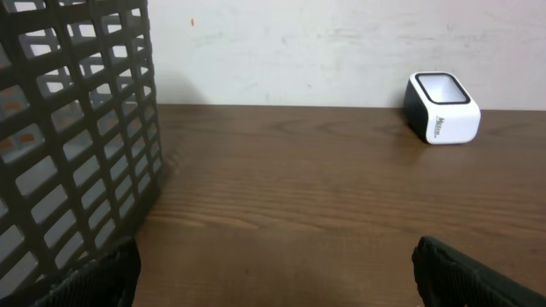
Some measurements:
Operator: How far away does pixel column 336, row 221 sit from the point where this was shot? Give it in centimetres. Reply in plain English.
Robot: Relative to the camera, pixel column 336, row 221 sits at a depth of 33.0 centimetres.
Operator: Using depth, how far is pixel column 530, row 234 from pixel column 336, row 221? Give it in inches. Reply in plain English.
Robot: The distance of pixel column 530, row 234 from pixel column 336, row 221 is about 8.3 inches.
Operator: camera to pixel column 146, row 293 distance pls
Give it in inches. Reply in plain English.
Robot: Along the camera's viewing axis, pixel column 146, row 293 is 10.1 inches out.
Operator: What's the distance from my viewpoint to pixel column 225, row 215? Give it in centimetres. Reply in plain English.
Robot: The camera is separated from pixel column 225, row 215 by 34.1 centimetres.
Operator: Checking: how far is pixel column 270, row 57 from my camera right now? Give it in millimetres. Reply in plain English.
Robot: The distance between the lens and pixel column 270, row 57 is 569 millimetres.
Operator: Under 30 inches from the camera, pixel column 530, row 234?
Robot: yes
